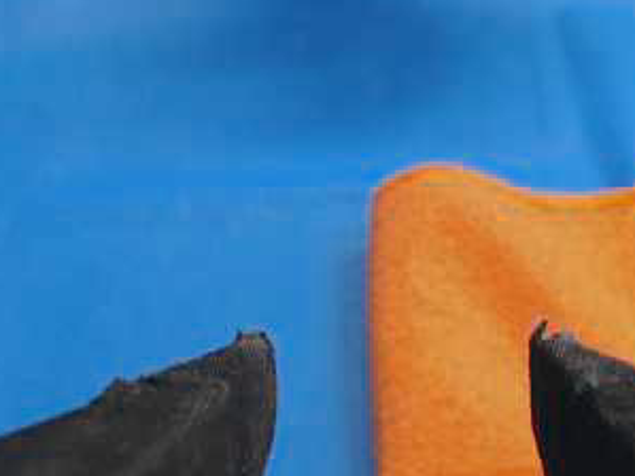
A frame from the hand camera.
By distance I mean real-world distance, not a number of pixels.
the spot at [5, 66]–the spot at [134, 168] distance: 102 millimeters
depth margin the spot at [5, 66] over the spot at [440, 396]: 195 millimeters
the spot at [134, 168] vs the spot at [332, 3] farther: The spot at [332, 3]
the spot at [612, 154]–the spot at [440, 396] distance: 168 millimeters
range to the spot at [612, 154]: 536 millimeters
camera depth of the spot at [319, 338]: 465 millimeters
the spot at [98, 194] depth value: 534 millimeters
Euclidean distance the spot at [319, 338] to the spot at [332, 3]: 223 millimeters
